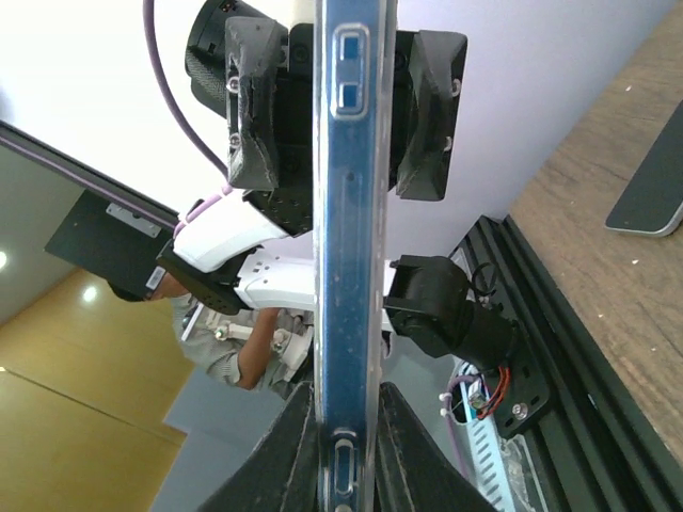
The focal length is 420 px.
the spot at pixel column 141, row 257/the spot at pixel column 64, row 406 farther from lens: spot at pixel column 64, row 406
the spot at pixel column 96, row 353/the spot at pixel column 247, row 320 farther from lens: spot at pixel column 96, row 353
the spot at pixel column 115, row 317/the spot at pixel column 613, row 437 farther from lens: spot at pixel column 115, row 317
the spot at pixel column 141, row 440 depth value (m): 2.97
dist the spot at pixel column 247, row 320 to the spot at pixel column 141, row 440 (m): 2.31
the spot at pixel column 96, row 353 to the spot at pixel column 141, row 257 dist (m): 2.78
